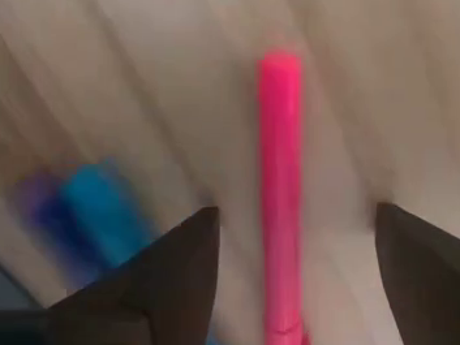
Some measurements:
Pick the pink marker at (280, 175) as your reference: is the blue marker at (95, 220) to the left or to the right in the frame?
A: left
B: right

A

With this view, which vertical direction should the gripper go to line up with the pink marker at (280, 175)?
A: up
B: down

A

